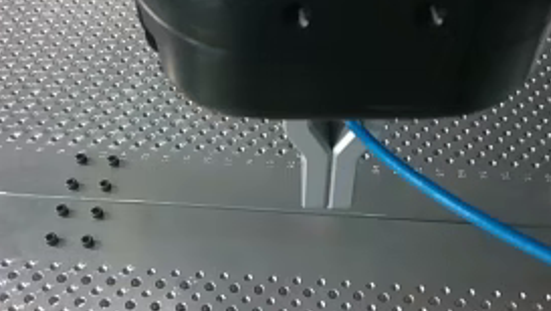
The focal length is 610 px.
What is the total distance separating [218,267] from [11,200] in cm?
19.9

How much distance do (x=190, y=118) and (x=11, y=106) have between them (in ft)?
0.598

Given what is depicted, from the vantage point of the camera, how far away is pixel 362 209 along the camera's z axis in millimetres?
543

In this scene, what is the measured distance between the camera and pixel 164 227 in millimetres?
528

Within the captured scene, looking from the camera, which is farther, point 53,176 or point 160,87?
point 160,87

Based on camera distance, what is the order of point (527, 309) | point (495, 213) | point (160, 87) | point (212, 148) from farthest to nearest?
point (160, 87) > point (212, 148) > point (495, 213) > point (527, 309)

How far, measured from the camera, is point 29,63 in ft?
2.194

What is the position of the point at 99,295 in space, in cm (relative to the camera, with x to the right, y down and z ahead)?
(-13.9, 11.1, 48.5)

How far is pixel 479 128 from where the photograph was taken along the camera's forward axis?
0.609 m

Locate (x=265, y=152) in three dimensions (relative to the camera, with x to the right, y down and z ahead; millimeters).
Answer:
(-10, -3, 587)

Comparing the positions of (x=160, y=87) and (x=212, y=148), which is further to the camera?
(x=160, y=87)

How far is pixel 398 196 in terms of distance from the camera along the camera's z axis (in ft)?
1.813

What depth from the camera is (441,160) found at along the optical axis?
58.1 centimetres

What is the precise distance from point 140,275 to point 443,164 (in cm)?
29.4

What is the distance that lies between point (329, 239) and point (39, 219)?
252mm

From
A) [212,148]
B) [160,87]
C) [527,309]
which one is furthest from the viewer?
[160,87]

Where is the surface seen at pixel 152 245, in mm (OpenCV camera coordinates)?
(-104, 76, 516)

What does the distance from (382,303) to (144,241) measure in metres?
0.204

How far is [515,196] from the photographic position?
0.554m

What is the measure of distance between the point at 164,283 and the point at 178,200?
0.083 meters

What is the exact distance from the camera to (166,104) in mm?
630

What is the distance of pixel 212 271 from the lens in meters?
0.499

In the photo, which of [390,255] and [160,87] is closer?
[390,255]
